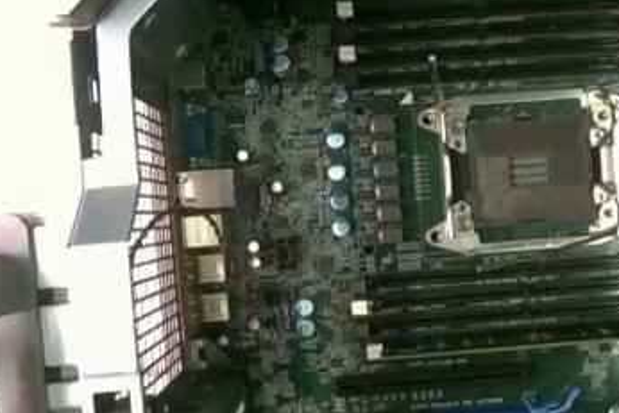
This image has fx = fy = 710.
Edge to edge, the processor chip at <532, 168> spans 5.8 centimeters.
